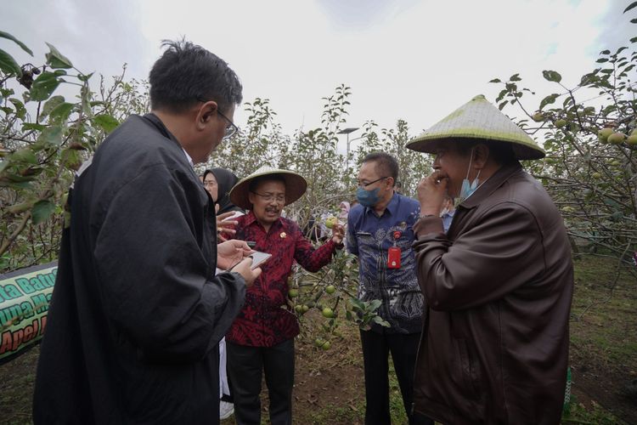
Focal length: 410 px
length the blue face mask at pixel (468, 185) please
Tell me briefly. Estimated 15.4 centimeters.
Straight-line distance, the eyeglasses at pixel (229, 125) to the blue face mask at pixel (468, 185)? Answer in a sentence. The distance is about 69.7 centimeters.
